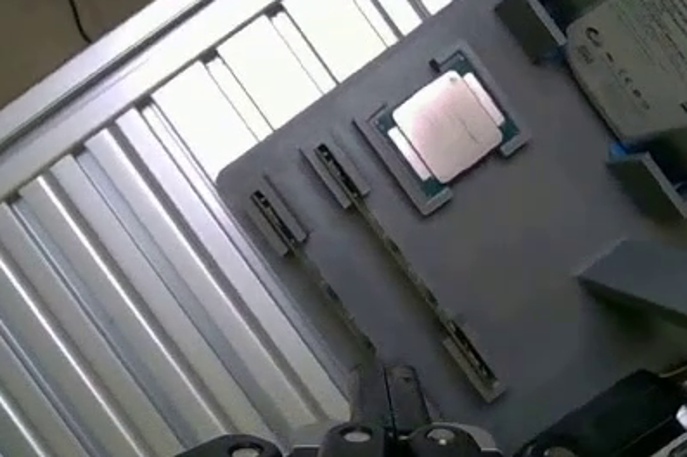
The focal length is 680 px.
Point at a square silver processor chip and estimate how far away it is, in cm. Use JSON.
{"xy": [445, 130], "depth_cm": 31.8}
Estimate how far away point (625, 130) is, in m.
0.316
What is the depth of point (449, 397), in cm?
32.9
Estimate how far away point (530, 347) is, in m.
0.331
